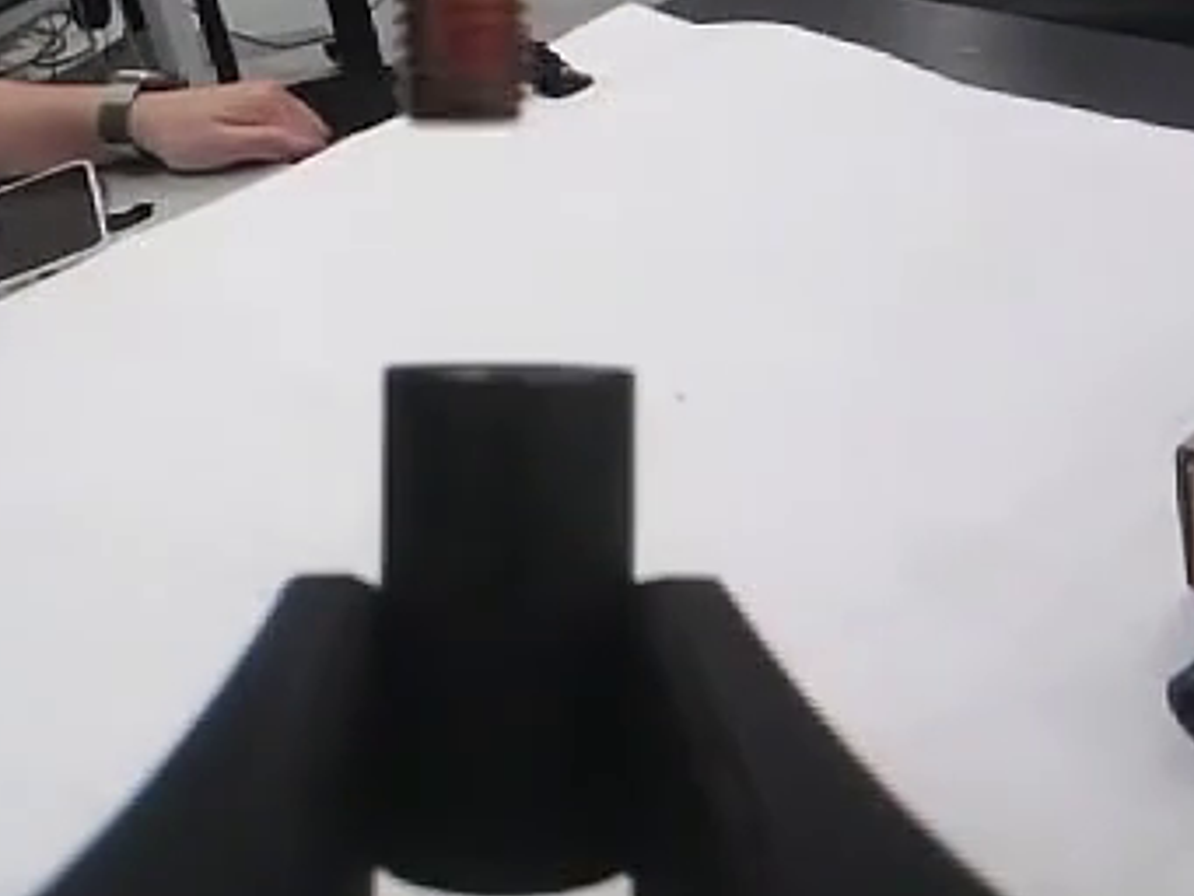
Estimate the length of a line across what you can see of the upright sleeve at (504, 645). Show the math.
Real size ≈ 3.4 cm
Edge pixels: (496, 894), (514, 366)
Size in the image = √((514 − 496)² + (894 − 366)²) = 528 px
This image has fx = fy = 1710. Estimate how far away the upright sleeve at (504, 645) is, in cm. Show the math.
Distance from the camera = focal length × real size ÷ size in the image = 1710 × 3.4 ÷ 528 = 11.0 cm
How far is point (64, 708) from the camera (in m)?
0.45
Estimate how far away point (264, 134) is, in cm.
111.8
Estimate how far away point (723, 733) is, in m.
0.09
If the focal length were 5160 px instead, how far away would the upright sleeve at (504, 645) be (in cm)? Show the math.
Distance from the camera = focal length × real size ÷ size in the image = 5160 × 3.4 ÷ 528 = 33.2 cm
